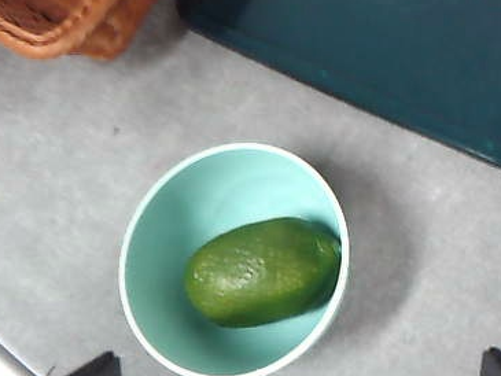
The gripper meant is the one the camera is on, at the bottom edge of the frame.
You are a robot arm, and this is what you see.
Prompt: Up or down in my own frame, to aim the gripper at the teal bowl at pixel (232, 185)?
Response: down

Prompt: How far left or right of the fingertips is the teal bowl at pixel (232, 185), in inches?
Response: 1.5 in to the left

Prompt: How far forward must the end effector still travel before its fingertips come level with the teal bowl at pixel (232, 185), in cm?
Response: 22.7 cm

